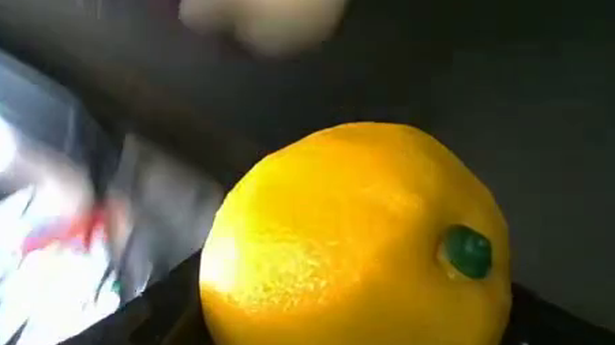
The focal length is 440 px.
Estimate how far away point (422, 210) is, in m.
0.064
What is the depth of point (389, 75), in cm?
12.5
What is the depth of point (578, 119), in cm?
11.2
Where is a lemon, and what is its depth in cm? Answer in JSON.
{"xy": [353, 272], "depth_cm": 6.1}
